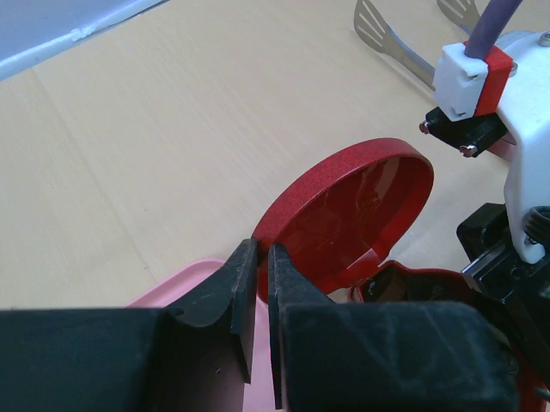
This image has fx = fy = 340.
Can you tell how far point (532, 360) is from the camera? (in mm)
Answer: 137 mm
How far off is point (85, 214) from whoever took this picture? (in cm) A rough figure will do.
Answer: 29 cm
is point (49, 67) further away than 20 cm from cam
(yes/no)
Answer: Yes
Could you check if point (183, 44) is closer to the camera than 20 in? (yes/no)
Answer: Yes
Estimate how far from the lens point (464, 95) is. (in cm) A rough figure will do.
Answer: 10 cm
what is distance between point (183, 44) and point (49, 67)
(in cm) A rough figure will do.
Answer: 16 cm
